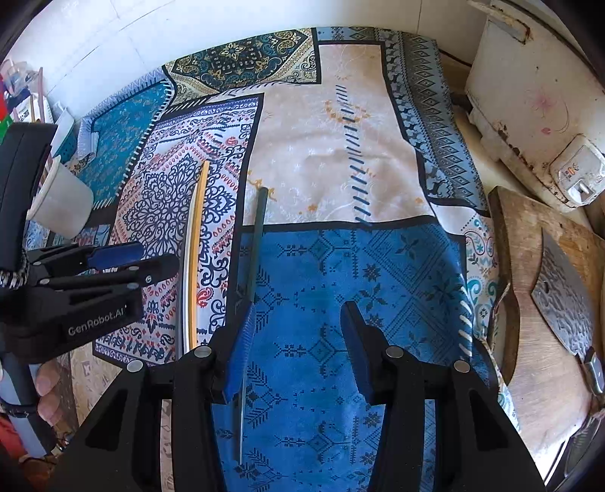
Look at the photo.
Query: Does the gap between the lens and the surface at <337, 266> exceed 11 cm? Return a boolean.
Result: true
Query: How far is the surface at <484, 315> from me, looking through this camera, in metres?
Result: 0.141 m
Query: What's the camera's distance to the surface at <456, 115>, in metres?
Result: 0.211 m
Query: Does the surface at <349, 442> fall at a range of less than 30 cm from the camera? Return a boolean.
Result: true
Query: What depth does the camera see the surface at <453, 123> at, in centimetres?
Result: 21.3 cm
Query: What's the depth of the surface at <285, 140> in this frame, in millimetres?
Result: 215 mm
